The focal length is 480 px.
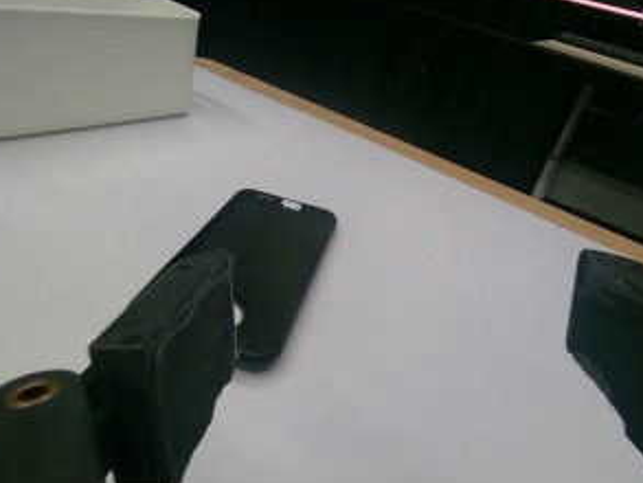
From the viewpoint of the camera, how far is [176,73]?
0.455m

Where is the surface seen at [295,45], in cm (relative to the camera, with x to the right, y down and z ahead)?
(-8.2, -63.5, 155.8)

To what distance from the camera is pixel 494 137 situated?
1704 millimetres

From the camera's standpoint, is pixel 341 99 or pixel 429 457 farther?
pixel 341 99

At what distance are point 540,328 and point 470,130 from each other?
5.059ft

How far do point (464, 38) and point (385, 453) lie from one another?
113.0 cm

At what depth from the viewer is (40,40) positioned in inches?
14.10

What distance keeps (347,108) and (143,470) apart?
1680 mm

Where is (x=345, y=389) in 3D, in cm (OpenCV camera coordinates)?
(1.2, 7.3, 23.2)

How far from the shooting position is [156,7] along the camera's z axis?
48.1 centimetres

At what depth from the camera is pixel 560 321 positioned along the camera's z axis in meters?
0.308

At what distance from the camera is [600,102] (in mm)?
1537

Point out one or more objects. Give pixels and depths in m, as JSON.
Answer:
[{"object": "black phone case", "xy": [268, 257], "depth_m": 0.308}]

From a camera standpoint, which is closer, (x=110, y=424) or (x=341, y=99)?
(x=110, y=424)

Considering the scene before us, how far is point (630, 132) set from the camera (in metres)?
1.572

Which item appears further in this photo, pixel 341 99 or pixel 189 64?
pixel 341 99

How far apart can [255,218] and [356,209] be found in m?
0.090

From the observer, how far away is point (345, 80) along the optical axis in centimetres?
161.6
